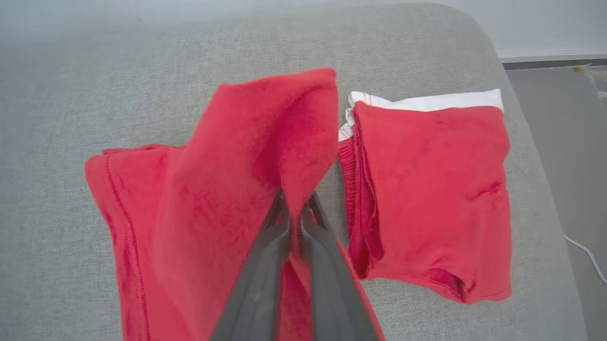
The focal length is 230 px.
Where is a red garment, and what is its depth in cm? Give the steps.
Pixel: (422, 159)
Edges: (422, 111), (426, 287)
Span in the image = √((426 − 422)² + (287 − 111)²) = 176 px
Actual span ≈ 14.5 cm
Depth = focal length × actual span ÷ span in the image = 230 × 14.5 ÷ 176 = 18.9 cm
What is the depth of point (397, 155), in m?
0.175
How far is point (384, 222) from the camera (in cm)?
15.2
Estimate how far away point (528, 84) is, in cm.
58.9
